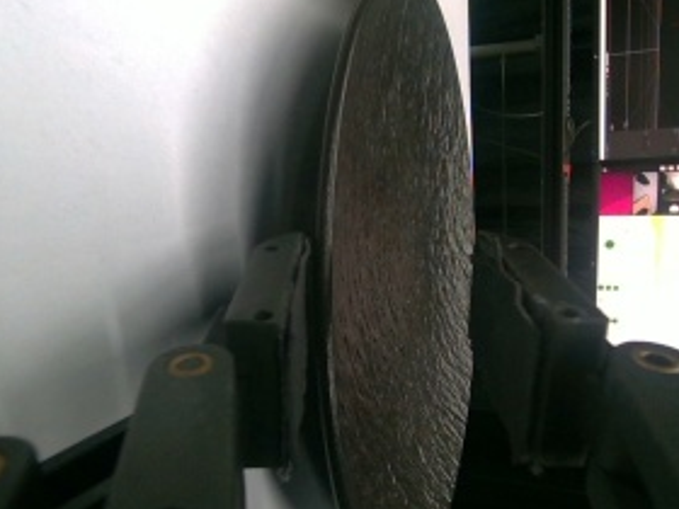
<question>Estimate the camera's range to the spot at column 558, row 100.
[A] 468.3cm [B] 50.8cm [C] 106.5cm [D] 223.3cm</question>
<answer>C</answer>
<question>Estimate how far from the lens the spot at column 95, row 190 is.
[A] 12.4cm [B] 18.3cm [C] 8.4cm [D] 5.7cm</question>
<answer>C</answer>
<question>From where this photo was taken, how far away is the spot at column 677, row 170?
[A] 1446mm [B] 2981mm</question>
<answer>A</answer>
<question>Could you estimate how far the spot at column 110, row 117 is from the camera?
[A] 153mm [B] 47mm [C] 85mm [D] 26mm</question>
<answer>C</answer>
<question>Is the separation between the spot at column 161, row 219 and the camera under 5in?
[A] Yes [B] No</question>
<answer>A</answer>
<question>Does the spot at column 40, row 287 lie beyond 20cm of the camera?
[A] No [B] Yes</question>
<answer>A</answer>
